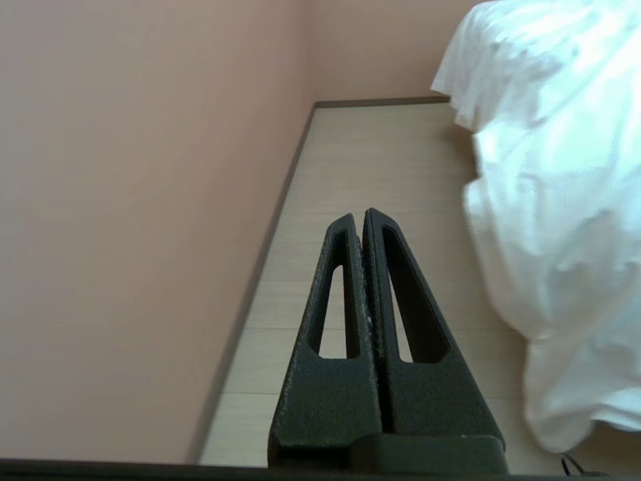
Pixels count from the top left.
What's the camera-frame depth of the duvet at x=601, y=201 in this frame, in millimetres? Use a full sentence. The duvet at x=601, y=201 is at a depth of 543 millimetres.
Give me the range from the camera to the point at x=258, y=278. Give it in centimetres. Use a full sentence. In this image, the depth of the point at x=258, y=278 is roughly 129.9 centimetres.
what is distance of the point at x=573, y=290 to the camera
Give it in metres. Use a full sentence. The distance between the lens and the point at x=573, y=290 is 0.594 metres.
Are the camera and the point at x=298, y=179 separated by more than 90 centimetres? yep
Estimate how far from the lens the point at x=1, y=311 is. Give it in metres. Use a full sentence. The camera sees the point at x=1, y=311 at a depth of 0.404 metres.
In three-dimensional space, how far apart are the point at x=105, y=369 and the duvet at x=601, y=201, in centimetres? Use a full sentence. Measured in 3D, the distance from the point at x=105, y=369 to the duvet at x=601, y=201 is 66.8 centimetres.
